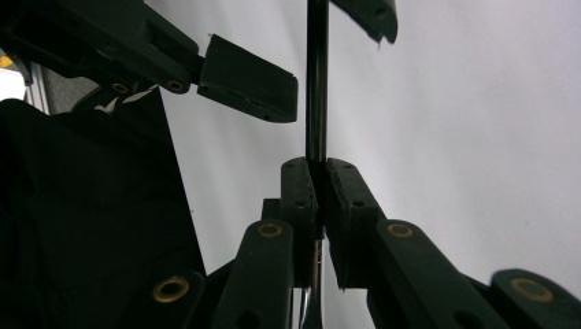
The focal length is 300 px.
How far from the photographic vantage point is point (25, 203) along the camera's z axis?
238mm

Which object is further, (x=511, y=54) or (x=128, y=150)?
(x=128, y=150)

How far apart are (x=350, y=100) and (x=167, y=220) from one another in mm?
189

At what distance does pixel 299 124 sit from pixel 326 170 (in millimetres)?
110

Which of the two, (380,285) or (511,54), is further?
(511,54)

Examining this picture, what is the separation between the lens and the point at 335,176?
8.9 cm

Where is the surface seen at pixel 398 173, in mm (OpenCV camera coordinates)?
(67, 5, 183)

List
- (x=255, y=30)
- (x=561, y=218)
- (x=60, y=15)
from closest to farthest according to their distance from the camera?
(x=60, y=15) < (x=561, y=218) < (x=255, y=30)

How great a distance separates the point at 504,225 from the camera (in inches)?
6.60

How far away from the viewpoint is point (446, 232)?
17.4 centimetres

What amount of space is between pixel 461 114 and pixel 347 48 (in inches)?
3.21

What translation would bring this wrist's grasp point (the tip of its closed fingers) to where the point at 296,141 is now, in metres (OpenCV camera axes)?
(-0.004, -0.022, 0.086)

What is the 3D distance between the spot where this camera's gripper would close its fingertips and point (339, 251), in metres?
0.036

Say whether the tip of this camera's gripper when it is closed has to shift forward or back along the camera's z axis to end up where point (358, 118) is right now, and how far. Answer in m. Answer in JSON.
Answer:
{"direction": "forward", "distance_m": 0.078}

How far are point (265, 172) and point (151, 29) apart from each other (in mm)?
117

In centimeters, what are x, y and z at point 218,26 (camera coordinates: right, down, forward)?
(-5.2, -10.1, 21.7)

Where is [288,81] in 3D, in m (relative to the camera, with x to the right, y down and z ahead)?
(-0.001, -0.037, 0.132)

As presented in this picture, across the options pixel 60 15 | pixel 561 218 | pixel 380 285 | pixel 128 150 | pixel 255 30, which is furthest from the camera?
pixel 128 150

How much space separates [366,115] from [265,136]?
6.8 cm

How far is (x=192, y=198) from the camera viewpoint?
0.212m

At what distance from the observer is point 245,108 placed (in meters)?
0.122

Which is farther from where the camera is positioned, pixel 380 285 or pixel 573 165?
pixel 573 165

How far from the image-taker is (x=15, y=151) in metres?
0.246

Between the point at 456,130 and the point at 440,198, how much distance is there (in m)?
0.041

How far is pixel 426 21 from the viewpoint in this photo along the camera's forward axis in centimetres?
18.5

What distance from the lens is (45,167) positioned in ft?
0.807

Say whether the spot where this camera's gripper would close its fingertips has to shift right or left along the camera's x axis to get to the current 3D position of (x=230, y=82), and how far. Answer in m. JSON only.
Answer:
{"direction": "left", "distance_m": 0.032}
